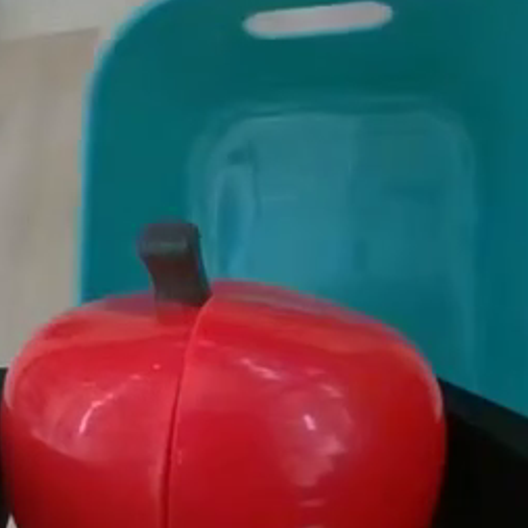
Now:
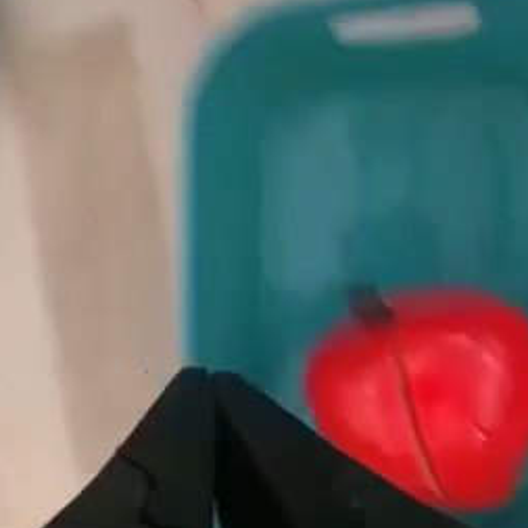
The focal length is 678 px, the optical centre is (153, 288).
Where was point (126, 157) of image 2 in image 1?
[71, 166]
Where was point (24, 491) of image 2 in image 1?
out of view
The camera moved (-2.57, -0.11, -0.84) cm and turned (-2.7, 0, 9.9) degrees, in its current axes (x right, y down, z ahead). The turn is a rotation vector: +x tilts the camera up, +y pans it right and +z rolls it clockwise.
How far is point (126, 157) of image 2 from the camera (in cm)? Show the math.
Match in image 1: (71, 166)
Lens distortion: small
With the camera's turn undone = (71, 166) rotated by (2.7, 0, -9.9) degrees = (48, 149)
Disparity in x = 48 - 126 = -78 px
Pixels from centre = 48 - 153 = -105 px
Depth = (focal length · move right - pixels from centre · move ahead) / disparity = (678 · (-2.57) - (-105) · (-0.84)) / (-78) = (-1742.46 - 88.2) / (-78) = -1830.66 / (-78) = 23.5 cm
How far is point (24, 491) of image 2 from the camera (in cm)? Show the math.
Match in image 1: out of view, so can't triangulate
Estimated depth ≈ 24.9 cm
